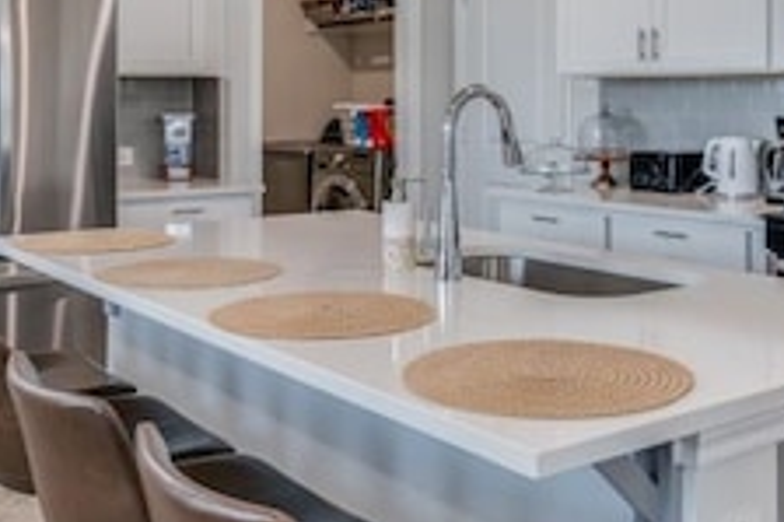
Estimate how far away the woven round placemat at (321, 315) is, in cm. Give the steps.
Endpoints: (209, 319), (434, 312)
Actual size: about 36.8 cm
Size in the image = sqrt((434 - 209)^2 + (319 - 312)^2) = 225 px
Focal length: about 1100 px
Distance from the camera = focal length * actual size / size in the image = 1100 * 36.8 / 225 = 179.9 cm
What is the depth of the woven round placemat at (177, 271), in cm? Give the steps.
Endpoints: (95, 272), (281, 272)
Actual size: about 37.8 cm
Size in the image = 281 - 95 = 186 px
Distance from the camera = focal length * actual size / size in the image = 1100 * 37.8 / 186 = 223.5 cm
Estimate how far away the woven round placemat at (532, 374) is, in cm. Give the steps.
Endpoints: (403, 372), (694, 387)
Actual size: about 36.9 cm
Size in the image = sqrt((694 - 403)^2 + (387 - 372)^2) = 291 px
Distance from the camera = focal length * actual size / size in the image = 1100 * 36.9 / 291 = 139.5 cm
